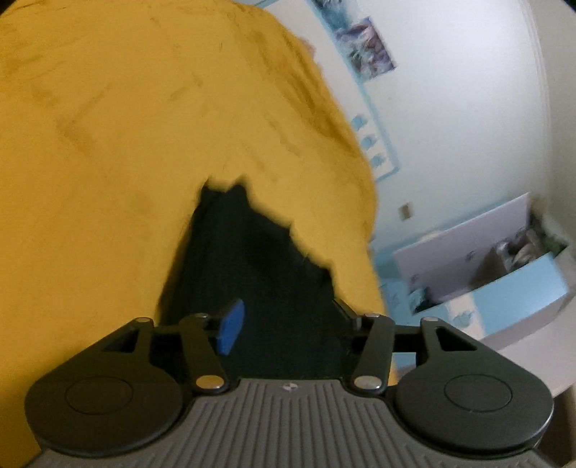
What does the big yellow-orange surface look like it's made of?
It seems to be made of fabric.
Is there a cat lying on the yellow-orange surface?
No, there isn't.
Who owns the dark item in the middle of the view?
Can't tell from the photo.
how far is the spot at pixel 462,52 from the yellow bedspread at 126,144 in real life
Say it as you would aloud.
One hundred ninety-two centimetres.
